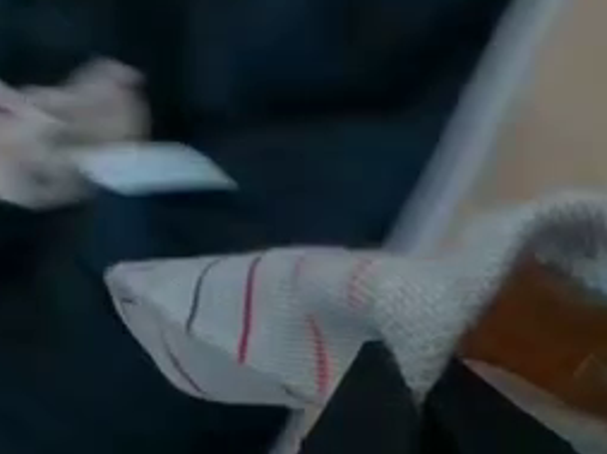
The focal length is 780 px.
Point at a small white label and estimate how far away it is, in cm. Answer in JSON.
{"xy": [133, 166], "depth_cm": 29.1}
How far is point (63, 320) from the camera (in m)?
0.28
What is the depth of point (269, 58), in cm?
27.7
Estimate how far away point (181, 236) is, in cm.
27.2
